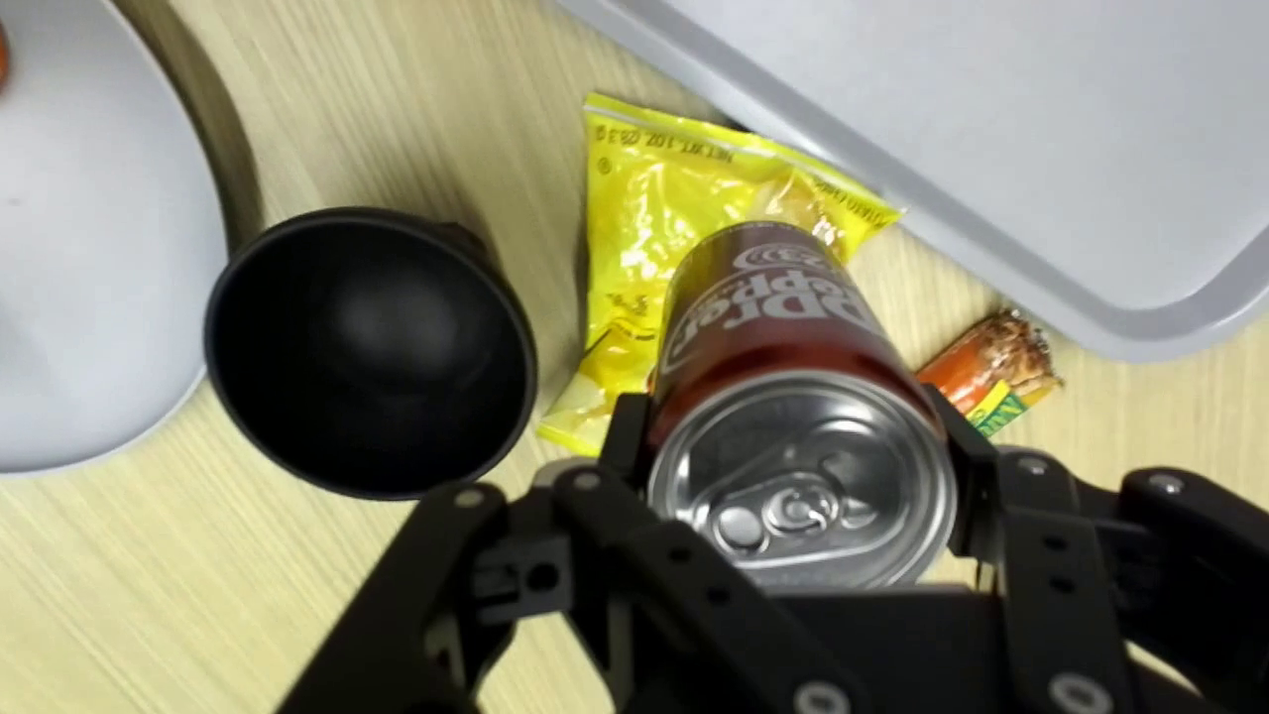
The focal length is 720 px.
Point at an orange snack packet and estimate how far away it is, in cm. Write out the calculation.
Position in the image: (977, 371)
Edge pixels: (962, 332), (1023, 411)
Size in the image = √((1023 - 962)² + (411 - 332)²) = 100 px
Real size ≈ 4.5 cm
Depth = focal length × real size / size in the image = 720 × 4.5 / 100 = 32.4 cm
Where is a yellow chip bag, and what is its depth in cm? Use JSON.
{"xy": [644, 218], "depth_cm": 28.1}
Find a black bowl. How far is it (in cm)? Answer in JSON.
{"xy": [372, 348], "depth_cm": 32.0}
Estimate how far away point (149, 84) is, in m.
0.271
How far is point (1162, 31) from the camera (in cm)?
28.1
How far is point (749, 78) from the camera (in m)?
0.276
